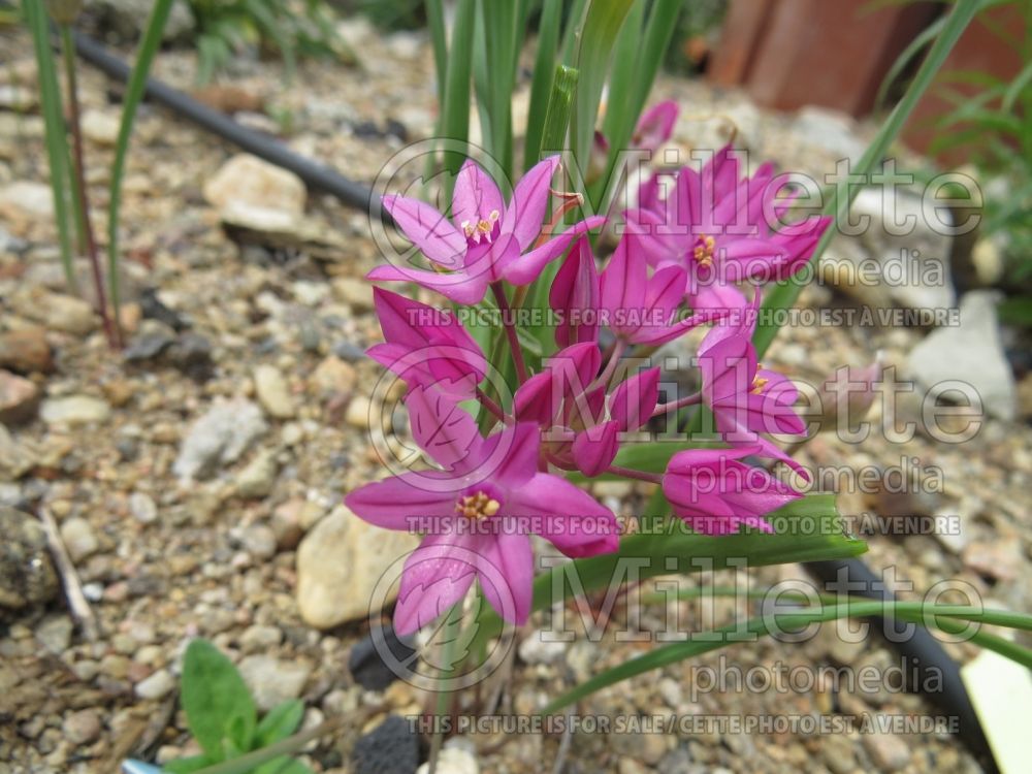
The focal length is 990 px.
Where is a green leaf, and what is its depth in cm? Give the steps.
Location: (684, 547)
Endpoints: (483, 606), (839, 525)
Size in the image = √((839 − 483)² + (606 − 525)²) = 365 px
Actual size ≈ 4.7 cm
Distance = focal length × actual size / size in the image = 990 × 4.7 / 365 = 12.7 cm
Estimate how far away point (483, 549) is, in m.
0.114
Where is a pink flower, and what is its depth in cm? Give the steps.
Location: (477, 515)
Endpoints: (351, 492), (617, 544)
Size in the image = √((617 − 351)² + (544 − 492)²) = 271 px
Actual size ≈ 3.1 cm
Distance = focal length × actual size / size in the image = 990 × 3.1 / 271 = 11.3 cm
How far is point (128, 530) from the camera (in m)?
0.178
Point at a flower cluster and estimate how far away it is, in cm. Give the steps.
Location: (581, 373)
Endpoints: (395, 624), (771, 170)
Size in the image = √((771 − 395)² + (624 − 170)²) = 589 px
Actual size ≈ 6.9 cm
Distance = focal length × actual size / size in the image = 990 × 6.9 / 589 = 11.6 cm
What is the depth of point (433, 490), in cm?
11.5
